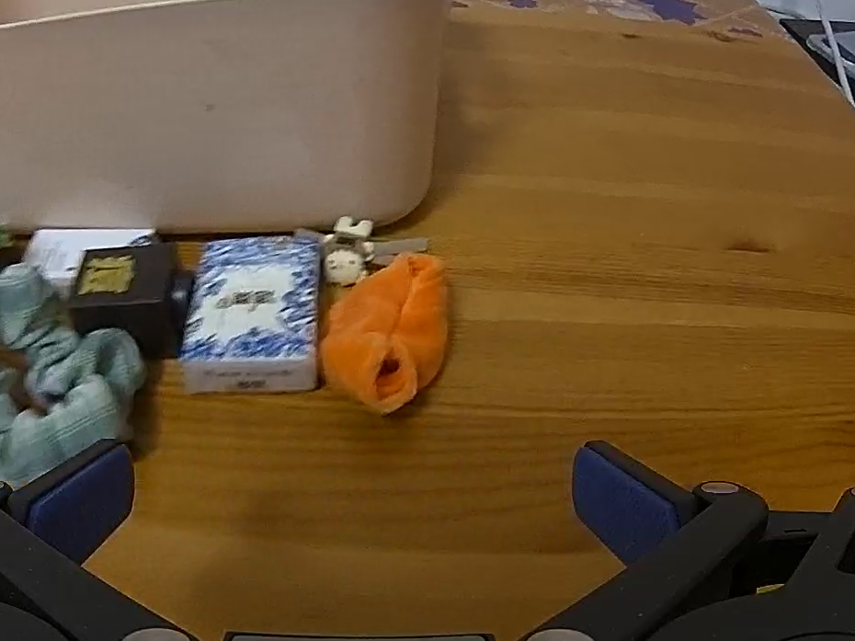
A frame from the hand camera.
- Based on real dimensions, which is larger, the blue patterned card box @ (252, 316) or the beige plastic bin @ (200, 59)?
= beige plastic bin
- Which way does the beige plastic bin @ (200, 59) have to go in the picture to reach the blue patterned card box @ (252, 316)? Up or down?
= down
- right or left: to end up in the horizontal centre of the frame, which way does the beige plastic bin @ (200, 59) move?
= right
